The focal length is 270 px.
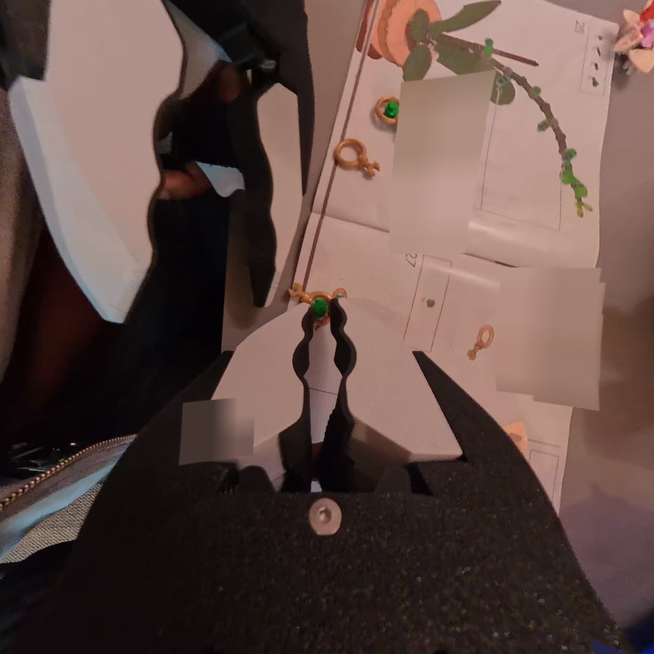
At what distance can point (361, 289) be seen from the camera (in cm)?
15.9

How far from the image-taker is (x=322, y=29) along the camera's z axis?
6.92 inches

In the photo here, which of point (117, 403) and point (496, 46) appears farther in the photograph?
point (117, 403)

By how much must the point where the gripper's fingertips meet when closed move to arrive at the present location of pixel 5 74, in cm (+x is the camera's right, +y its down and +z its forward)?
(-6.5, -4.2, -8.6)

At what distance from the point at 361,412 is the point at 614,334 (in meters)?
0.197

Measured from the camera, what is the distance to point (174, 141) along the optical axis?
12.5cm

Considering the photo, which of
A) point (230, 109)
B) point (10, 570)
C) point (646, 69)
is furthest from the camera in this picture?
point (646, 69)

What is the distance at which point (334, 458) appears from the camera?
14.5cm

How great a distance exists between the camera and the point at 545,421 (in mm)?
161

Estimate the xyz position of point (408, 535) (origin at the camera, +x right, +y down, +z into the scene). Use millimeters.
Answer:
(14, 36, 47)

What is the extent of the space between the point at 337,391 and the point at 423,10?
257 mm

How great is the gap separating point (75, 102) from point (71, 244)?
0.031 meters

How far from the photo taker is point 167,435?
0.220 feet

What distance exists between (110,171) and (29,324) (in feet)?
0.588

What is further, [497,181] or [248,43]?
[497,181]

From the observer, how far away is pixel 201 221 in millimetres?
174

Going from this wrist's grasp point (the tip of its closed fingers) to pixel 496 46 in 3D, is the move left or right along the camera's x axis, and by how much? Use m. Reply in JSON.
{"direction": "right", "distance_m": 0.116}

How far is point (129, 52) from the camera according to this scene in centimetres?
6.7

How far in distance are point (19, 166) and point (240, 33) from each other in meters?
0.152

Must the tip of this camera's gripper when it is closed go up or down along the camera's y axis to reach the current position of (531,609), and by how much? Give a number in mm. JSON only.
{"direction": "down", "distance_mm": 51}

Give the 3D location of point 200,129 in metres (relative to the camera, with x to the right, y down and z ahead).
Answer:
(-0.056, -0.087, 0.121)

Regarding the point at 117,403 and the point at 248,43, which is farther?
the point at 117,403

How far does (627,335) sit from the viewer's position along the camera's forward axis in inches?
6.77

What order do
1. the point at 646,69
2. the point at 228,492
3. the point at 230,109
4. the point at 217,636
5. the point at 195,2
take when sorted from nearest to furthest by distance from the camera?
the point at 217,636
the point at 228,492
the point at 195,2
the point at 230,109
the point at 646,69

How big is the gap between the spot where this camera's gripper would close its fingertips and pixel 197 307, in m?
0.142

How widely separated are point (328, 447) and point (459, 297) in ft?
0.376

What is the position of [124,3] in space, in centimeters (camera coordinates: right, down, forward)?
(-4.8, -7.7, 6.5)
